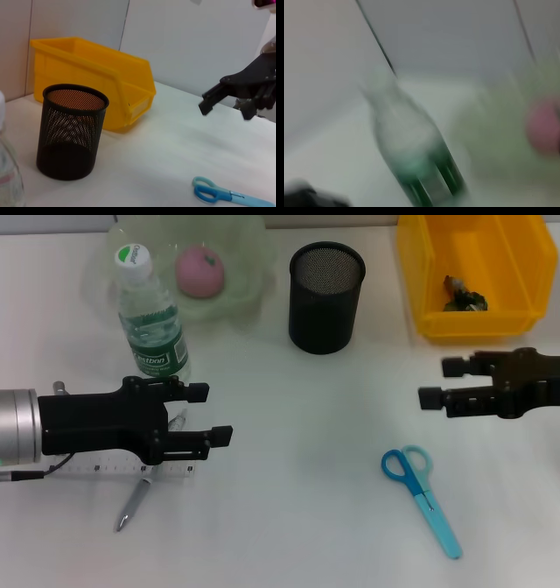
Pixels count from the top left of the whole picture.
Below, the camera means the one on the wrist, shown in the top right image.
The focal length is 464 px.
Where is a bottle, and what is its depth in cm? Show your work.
Location: (418, 159)
Edge pixels: (382, 156), (435, 126)
Span in pixels = sqrt((435 - 382)^2 + (156 - 126)^2) = 61 px
Actual span ≈ 5.7 cm
Depth = focal length * actual span / span in pixels = 464 * 5.7 / 61 = 43.4 cm
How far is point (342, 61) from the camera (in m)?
0.900
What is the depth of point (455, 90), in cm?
82.3
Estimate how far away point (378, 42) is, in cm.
93.0
